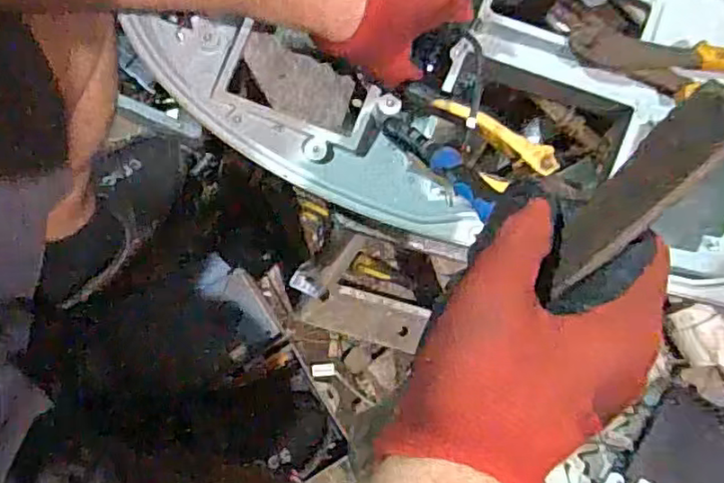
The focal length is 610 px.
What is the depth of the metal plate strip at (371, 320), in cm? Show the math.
Edge pixels: (301, 306), (421, 338)
Real size ≈ 16.0 cm
Apparent size = sqrt((421 - 301)^2 + (338 - 306)^2) = 124 px
Depth = focal length * real size / apparent size = 610 * 16.0 / 124 = 78.7 cm
